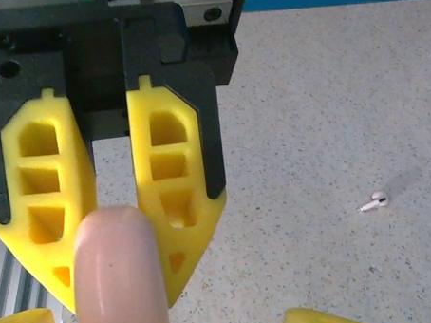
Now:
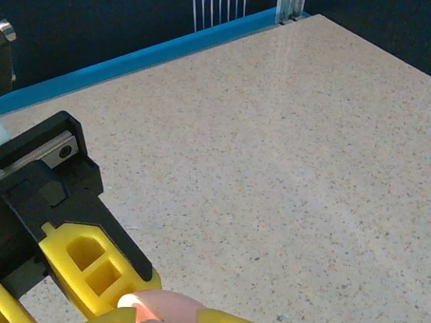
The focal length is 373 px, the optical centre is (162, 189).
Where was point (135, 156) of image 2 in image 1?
[263, 85]
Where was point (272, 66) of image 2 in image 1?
out of view
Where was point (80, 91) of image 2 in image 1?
hidden
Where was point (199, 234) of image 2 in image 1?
[310, 171]
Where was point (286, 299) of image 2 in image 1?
[384, 255]
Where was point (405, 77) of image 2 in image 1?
out of view
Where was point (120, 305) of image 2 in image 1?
moved
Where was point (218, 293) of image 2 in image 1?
[315, 227]
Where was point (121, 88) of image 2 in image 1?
[265, 21]
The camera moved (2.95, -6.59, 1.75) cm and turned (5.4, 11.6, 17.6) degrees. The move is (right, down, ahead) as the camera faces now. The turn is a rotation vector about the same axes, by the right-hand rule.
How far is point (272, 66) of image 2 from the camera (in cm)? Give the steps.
In image 1: out of view, so can't triangulate
Depth ≈ 61.3 cm
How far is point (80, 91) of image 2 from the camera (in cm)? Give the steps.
In image 1: hidden, so can't triangulate
Depth ≈ 61.5 cm
